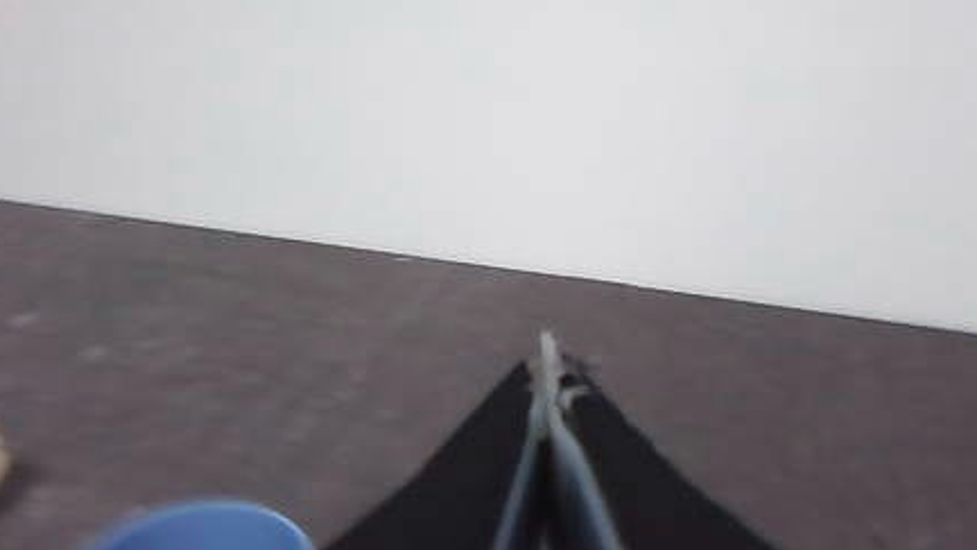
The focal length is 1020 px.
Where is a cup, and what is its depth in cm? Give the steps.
Position in the image: (188, 542)
Edge pixels: (93, 540), (310, 540)
Apparent size = 310 - 93 = 217 px
Actual size ~ 7.6 cm
Distance from the camera = focal length * actual size / apparent size = 1020 * 7.6 / 217 = 35.7 cm
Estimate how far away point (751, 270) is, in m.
0.80
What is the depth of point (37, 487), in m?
0.55
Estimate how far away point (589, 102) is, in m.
0.77
